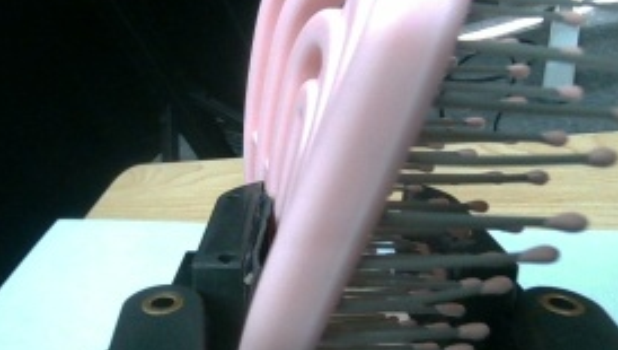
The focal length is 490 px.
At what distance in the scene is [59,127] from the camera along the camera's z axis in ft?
3.732

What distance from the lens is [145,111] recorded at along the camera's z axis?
54.05 inches

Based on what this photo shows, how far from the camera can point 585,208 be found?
28.0cm

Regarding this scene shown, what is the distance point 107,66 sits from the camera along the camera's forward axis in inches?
49.58

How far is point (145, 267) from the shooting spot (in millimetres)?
355

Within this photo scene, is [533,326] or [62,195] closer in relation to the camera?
[533,326]

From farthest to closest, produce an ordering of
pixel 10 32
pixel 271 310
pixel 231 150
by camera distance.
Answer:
pixel 231 150 > pixel 10 32 > pixel 271 310

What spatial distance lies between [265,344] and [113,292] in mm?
326

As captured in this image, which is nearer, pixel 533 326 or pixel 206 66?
pixel 533 326

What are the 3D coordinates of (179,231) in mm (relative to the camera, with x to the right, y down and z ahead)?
(-101, 44, 374)

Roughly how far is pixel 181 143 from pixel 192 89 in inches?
6.59

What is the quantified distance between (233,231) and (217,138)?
1401 mm

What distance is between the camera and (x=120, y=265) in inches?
14.55

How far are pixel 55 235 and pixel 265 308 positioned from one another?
449 mm

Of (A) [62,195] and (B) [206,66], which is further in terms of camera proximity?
(B) [206,66]

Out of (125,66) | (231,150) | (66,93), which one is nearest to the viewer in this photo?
(66,93)

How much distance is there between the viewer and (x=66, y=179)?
115.3cm

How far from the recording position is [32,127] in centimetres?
107.8

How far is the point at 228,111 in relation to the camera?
4.593ft

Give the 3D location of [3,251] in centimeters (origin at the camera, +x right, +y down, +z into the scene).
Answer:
(-66.5, 16.7, 102.1)

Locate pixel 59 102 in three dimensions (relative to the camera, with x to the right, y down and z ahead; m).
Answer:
(-0.590, -0.171, 1.138)

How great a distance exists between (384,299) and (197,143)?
139.8 cm

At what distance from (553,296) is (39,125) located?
3.989 ft
